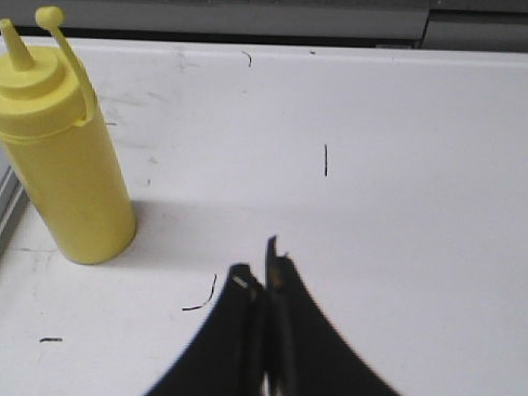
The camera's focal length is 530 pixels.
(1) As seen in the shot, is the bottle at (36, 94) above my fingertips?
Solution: Yes.
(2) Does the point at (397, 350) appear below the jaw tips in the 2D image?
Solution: Yes.
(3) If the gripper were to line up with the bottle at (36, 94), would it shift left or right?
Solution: Looks like left.
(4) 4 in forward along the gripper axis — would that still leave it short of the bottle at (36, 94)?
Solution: Yes.
